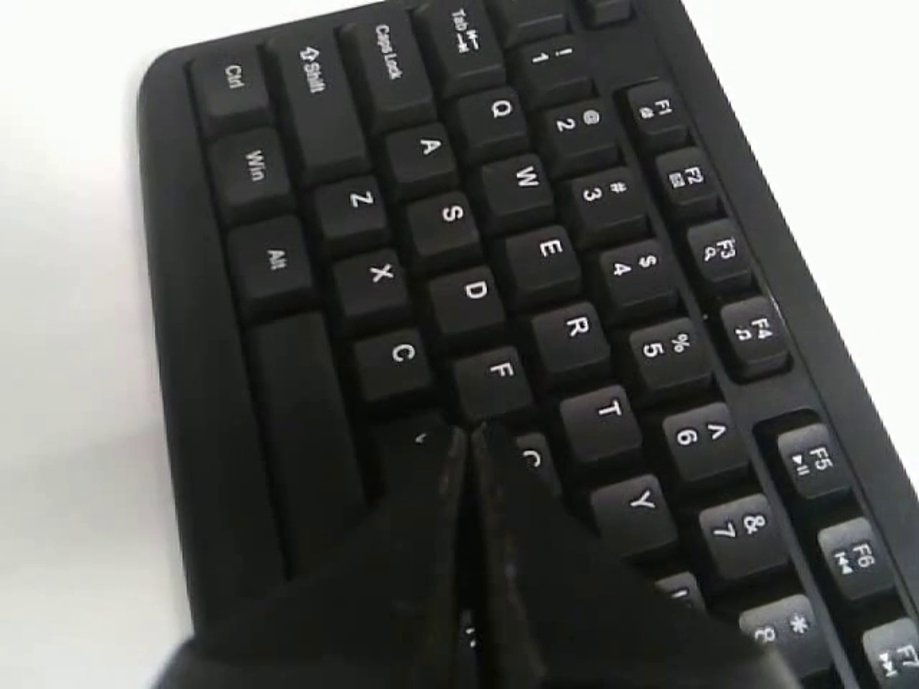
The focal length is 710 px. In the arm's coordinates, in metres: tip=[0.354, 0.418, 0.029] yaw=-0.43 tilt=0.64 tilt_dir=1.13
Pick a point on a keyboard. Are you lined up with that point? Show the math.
Keyboard: at (432, 214)
Going straight down, the gripper lands at: (463, 515)
Offset right in the image ≈ -0.008 m
Offset up in the image ≈ 0.065 m
Image right, in the arm's axes = (cos(yaw), sin(yaw)) = (cos(-0.43), sin(-0.43)) = (0.909, -0.417)
Image up, in the arm's axes = (-sin(yaw), cos(yaw)) = (0.417, 0.909)
Move = offset right · image right + offset up · image up = -0.008 · (0.909, -0.417) + 0.065 · (0.417, 0.909) = (0.020, 0.062) m
Target = tip + move = (0.354, 0.418) + (0.020, 0.062) = (0.374, 0.480) m
Distance to move = √(0.020² + 0.062²) = 0.065 m
Lined up (within 0.02 m)? 0.065 ≥ 0.02, so no
